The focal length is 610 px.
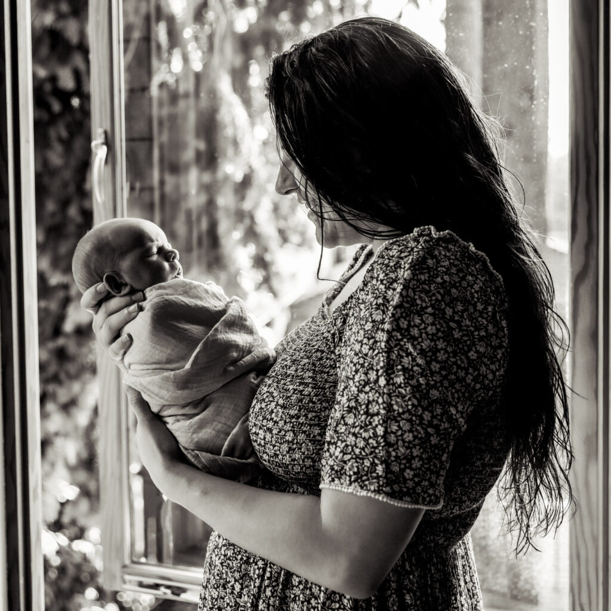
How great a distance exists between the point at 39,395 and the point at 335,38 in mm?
1332

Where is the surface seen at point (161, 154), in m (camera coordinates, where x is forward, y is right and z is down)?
(1.68, -0.40, -0.42)

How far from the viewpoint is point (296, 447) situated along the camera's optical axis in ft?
2.54

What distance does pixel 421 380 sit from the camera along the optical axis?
2.07ft

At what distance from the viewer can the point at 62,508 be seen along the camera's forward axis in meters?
2.01

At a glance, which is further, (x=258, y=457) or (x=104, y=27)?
(x=104, y=27)

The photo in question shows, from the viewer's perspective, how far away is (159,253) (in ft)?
3.76

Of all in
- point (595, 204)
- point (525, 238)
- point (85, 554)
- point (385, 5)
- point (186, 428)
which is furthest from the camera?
point (85, 554)

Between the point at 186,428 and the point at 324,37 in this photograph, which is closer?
the point at 324,37

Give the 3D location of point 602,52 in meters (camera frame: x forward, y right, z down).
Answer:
(1.16, 0.57, -0.48)

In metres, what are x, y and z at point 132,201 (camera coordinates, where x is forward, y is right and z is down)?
(1.69, -0.48, -0.29)

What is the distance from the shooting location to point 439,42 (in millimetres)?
1359

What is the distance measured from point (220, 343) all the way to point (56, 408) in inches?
46.9

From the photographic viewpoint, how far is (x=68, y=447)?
6.51ft

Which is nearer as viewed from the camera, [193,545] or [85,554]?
[193,545]

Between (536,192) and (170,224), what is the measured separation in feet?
3.17

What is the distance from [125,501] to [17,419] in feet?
1.22

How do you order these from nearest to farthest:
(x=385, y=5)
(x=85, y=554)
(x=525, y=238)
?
(x=525, y=238), (x=385, y=5), (x=85, y=554)

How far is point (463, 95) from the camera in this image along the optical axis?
2.68 feet

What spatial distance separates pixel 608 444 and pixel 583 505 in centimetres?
14

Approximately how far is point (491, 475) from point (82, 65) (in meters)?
1.72

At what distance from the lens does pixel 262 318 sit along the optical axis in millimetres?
1732

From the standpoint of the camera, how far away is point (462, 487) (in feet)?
2.57
